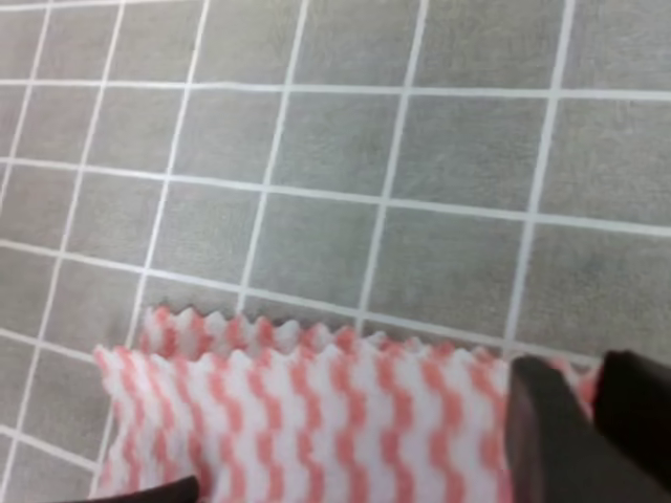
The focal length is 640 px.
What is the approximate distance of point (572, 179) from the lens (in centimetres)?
18.4

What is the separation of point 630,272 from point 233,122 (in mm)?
146

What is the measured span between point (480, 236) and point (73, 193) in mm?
174

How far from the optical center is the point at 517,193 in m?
0.19

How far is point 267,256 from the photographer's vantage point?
22.4 cm

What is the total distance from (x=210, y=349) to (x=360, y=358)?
5.6 centimetres

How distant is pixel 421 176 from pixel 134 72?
138 millimetres

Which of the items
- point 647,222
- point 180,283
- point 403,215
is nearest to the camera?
point 647,222

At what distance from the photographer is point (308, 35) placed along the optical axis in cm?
23.3

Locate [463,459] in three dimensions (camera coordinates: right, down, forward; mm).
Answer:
(40, 54, 183)

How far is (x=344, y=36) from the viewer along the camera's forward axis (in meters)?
0.23

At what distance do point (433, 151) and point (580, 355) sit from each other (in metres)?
0.08

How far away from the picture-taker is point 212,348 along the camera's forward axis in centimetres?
22.3

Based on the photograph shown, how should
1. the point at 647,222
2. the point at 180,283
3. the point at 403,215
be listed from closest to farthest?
the point at 647,222
the point at 403,215
the point at 180,283

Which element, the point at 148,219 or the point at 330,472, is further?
the point at 148,219

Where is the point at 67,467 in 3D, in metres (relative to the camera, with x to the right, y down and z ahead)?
(-0.100, 0.077, 0.252)

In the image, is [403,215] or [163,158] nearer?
[403,215]

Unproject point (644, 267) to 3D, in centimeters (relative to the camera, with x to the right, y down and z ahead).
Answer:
(8.6, -0.1, 17.2)

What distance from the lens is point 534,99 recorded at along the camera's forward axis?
0.19 metres

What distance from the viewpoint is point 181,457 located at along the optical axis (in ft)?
0.72

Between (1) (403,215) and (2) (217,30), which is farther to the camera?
(2) (217,30)

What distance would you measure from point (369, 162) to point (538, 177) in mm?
54

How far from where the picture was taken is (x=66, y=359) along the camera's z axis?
260mm
